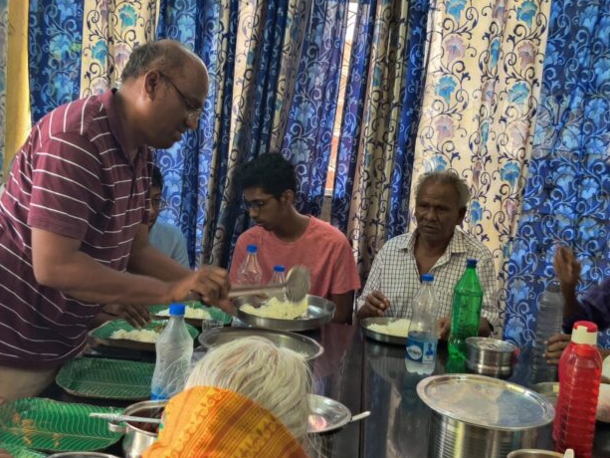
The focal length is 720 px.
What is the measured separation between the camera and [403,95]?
4190mm

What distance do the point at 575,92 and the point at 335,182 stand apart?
4.77 feet

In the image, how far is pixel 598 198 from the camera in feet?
13.7

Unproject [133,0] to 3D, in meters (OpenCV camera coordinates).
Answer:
(-0.98, -1.31, 4.06)

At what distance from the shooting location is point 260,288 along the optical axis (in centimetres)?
251

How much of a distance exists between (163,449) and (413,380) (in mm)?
1458

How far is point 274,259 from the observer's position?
12.2ft

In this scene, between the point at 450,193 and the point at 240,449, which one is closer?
the point at 240,449

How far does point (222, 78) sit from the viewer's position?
4104mm

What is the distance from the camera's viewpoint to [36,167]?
2074 millimetres

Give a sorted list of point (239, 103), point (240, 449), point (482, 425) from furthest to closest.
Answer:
point (239, 103) > point (482, 425) > point (240, 449)

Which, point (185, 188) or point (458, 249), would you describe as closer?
point (458, 249)

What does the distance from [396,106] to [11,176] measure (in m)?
2.48

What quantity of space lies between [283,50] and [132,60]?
6.49 ft

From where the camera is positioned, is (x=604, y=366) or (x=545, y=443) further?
(x=604, y=366)

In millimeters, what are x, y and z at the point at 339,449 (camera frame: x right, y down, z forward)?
(89, 566, 1841)

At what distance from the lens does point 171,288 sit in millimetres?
2231

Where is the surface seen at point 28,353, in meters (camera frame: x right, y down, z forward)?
(-0.87, 0.39, 2.22)

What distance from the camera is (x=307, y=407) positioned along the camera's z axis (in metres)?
1.25

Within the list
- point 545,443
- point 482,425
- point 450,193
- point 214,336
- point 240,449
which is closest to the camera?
point 240,449

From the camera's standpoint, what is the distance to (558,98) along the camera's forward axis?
411 cm

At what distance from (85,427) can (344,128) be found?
9.37 ft

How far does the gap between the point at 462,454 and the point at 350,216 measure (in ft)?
8.93
